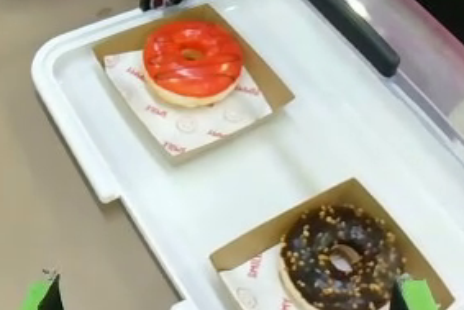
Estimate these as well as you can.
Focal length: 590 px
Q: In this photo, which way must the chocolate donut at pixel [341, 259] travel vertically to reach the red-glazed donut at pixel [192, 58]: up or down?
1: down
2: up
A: 2
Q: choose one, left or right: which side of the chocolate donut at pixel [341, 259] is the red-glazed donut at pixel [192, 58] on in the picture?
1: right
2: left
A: 2
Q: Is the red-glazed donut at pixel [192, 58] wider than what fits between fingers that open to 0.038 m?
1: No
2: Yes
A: 2
